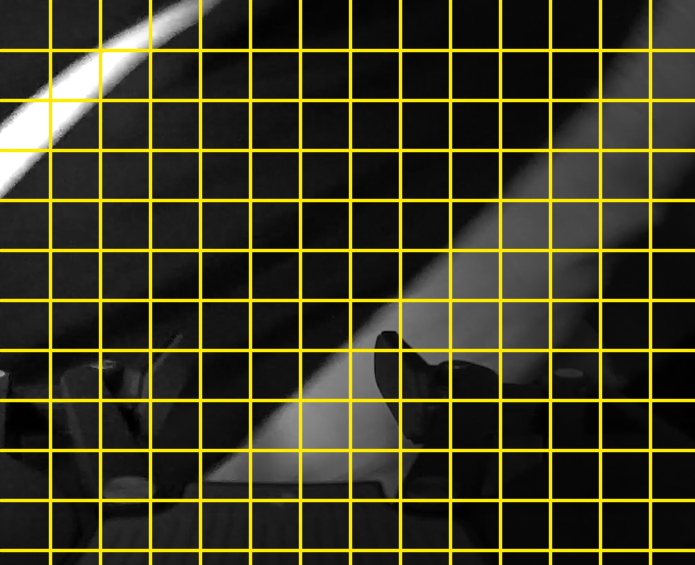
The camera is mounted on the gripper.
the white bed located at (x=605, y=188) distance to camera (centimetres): 23.3
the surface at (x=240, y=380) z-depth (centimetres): 22.4
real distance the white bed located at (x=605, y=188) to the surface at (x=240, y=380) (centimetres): 19.8
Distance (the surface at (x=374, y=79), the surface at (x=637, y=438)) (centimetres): 20.4
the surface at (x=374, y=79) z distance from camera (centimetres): 23.2
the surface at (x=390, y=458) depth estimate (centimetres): 22.7
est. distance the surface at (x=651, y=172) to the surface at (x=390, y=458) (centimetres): 19.6
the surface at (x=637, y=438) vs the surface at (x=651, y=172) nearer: surface at (x=637, y=438)
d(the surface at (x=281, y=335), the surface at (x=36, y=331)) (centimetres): 12.2
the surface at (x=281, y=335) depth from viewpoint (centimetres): 22.6
